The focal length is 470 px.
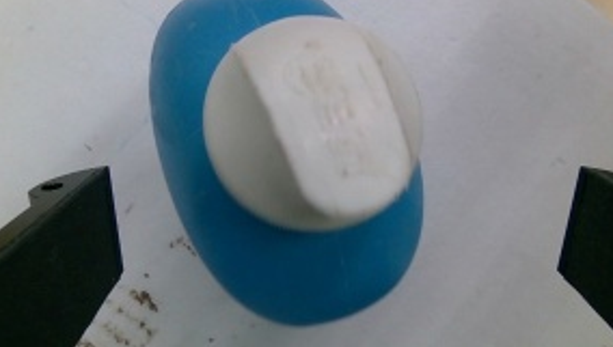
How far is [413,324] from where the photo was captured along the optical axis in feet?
0.836

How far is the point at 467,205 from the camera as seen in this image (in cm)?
27.0

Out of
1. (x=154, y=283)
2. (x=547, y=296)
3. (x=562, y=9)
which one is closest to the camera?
(x=154, y=283)

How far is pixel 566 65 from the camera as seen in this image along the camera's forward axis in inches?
11.61

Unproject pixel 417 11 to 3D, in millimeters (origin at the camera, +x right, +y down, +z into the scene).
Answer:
(68, -99, 287)

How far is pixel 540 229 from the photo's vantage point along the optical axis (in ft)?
0.900

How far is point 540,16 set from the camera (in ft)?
0.979

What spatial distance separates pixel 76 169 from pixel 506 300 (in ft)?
0.807

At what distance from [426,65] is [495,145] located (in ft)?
0.205

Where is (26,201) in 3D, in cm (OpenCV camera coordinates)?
(-14.5, 1.5, 23.9)

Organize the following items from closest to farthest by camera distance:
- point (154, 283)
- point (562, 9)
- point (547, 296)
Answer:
1. point (154, 283)
2. point (547, 296)
3. point (562, 9)

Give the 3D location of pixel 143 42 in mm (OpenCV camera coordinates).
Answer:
(-92, -74, 261)

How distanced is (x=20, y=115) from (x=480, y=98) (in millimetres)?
259

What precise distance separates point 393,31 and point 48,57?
0.197 m

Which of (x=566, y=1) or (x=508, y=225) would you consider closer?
(x=508, y=225)

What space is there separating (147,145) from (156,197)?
2.9cm

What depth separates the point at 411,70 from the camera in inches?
11.01

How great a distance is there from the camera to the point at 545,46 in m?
0.295

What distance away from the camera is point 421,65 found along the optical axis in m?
0.281

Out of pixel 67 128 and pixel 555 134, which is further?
pixel 555 134

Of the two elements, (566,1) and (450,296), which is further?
(566,1)

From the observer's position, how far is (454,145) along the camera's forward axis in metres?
0.275

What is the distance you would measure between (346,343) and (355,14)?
0.189m
